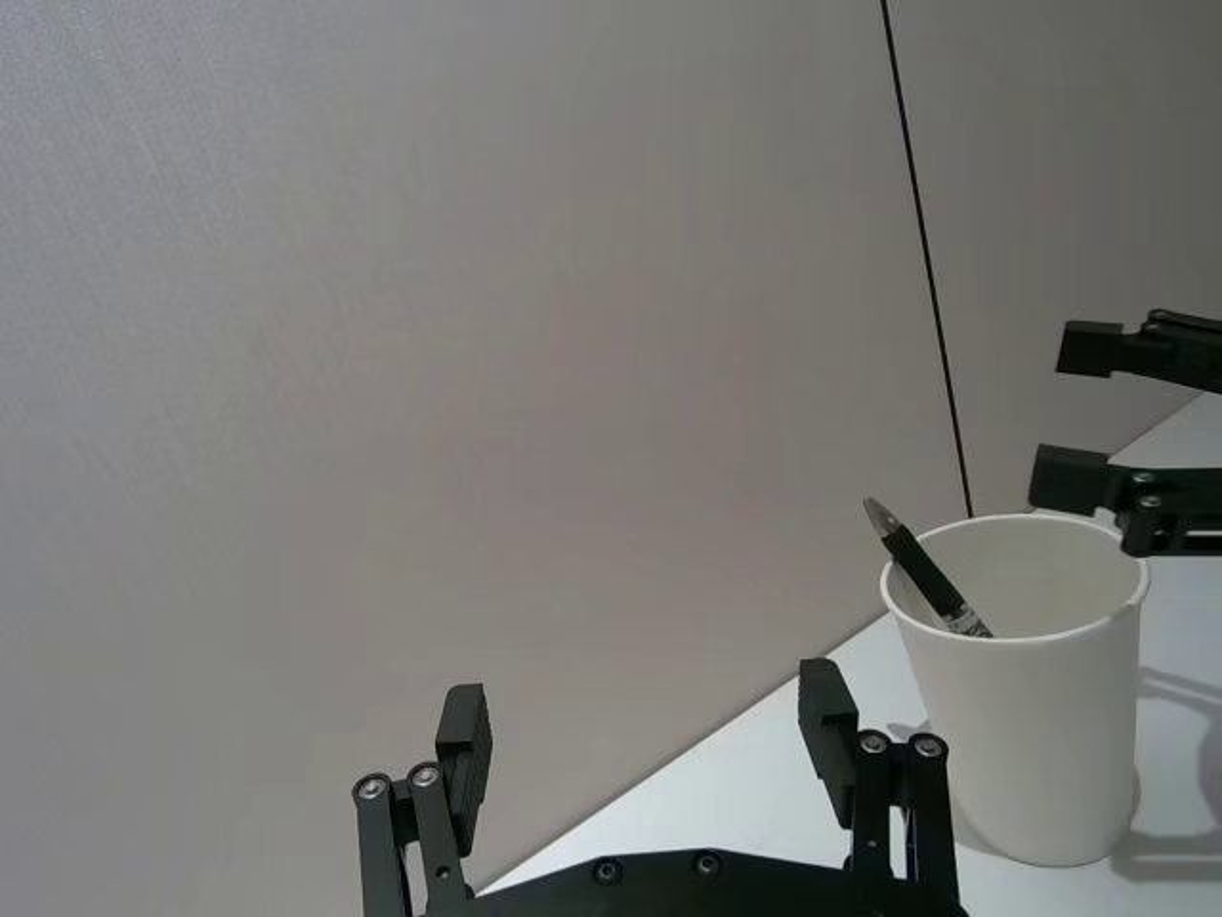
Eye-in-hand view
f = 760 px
How long is the cup from one end to the other?
Around 135 mm, longest side.
